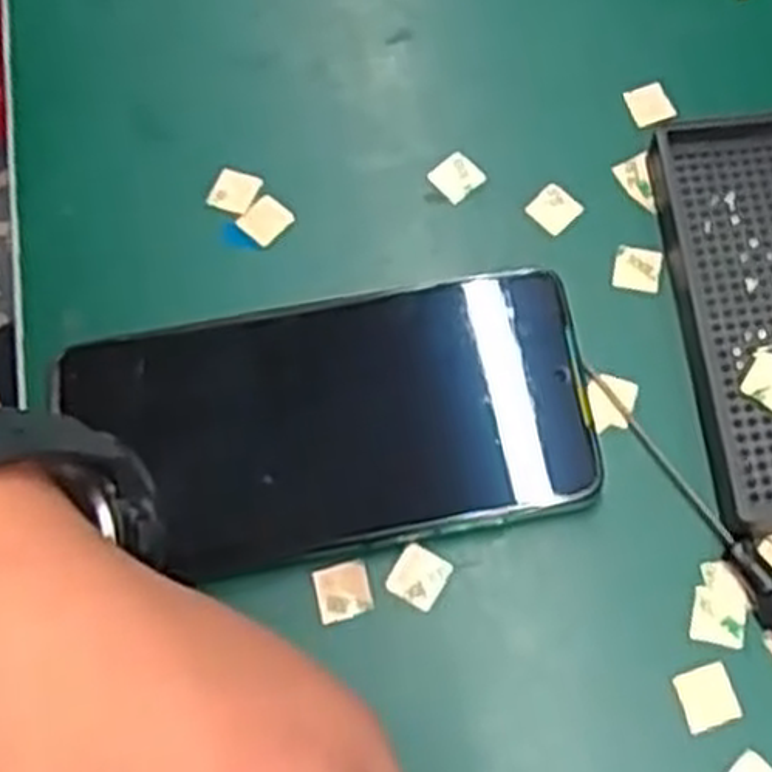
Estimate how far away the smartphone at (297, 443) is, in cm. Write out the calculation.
Edge pixels: (59, 409), (569, 309)
True size across the view ≈ 16.0 cm
Apparent size = √((569 − 59)² + (409 − 309)²) = 520 px
Focal length ≈ 1150 px
Depth = focal length × true size ÷ apparent size = 1150 × 16.0 ÷ 520 = 35.4 cm
